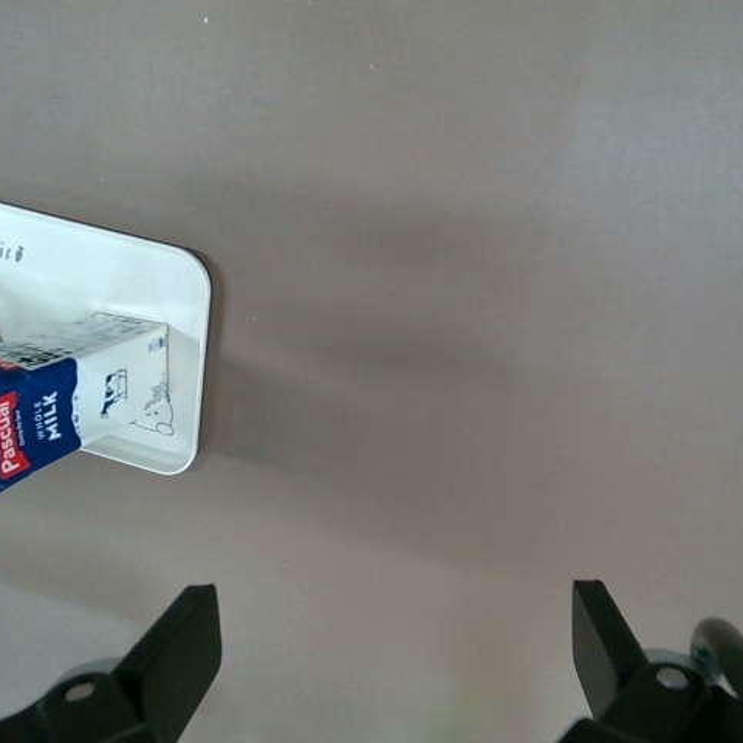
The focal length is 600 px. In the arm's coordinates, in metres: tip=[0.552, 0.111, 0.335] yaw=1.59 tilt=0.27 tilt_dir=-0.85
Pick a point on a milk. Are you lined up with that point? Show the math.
Milk: pixel (44, 418)
Where the gripper would land: (506, 329)
Error right in the picture ≈ -0.309 m
Error up in the picture ≈ -0.043 m
Picture right, in the arm's axes = (cos(yaw), sin(yaw)) = (cos(1.59), sin(1.59)) = (-0.019, 1.000)
Picture up, in the arm's axes = (-sin(yaw), cos(yaw)) = (-1.000, -0.019)
Move = error right × picture right + error up × picture up = -0.309 × (-0.019, 1.000) + (-0.043) × (-1.000, -0.019) = (0.049, -0.308) m
New position = tip + move = (0.552, 0.111) + (0.049, -0.308) = (0.601, -0.197) m
Distance to move = √(0.049² + (-0.308)²) = 0.312 m
Lined up (within 0.02 m)? 0.312 ≥ 0.02, so no
